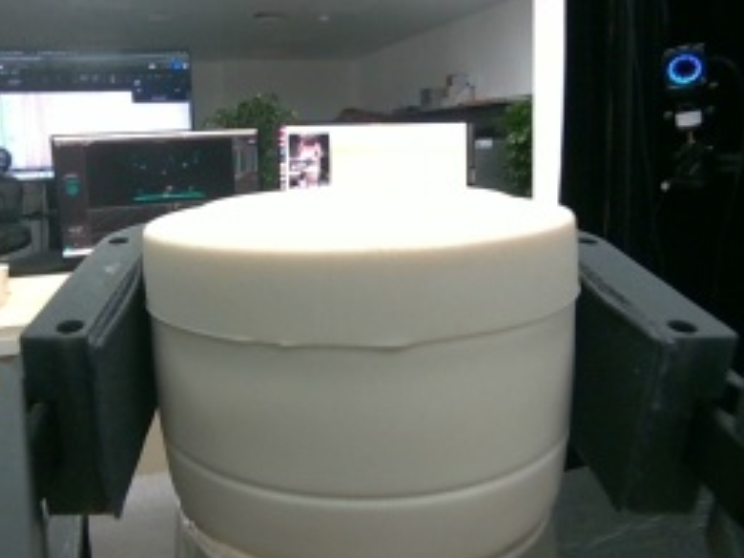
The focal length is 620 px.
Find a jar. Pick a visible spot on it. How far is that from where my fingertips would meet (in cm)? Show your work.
Where the fingertips would meet: pixel (350, 262), depth: about 11.4 cm
Jar: pixel (356, 350), depth: about 6.4 cm
Forward = object depth - fingertip depth = 6.4 - 11.4 = -5.0 cm
Right of the fingertips: about -0.4 cm
Down from the fingertips: about 0.6 cm
Straight-line distance = sqrt(forward^2 + right^2 + down^2) = sqrt((-5.0)^2 + (-0.4)^2 + 0.6^2) = 5.1 cm
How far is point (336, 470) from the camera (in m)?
0.067
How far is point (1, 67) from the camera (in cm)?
493.5
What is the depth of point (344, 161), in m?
1.747
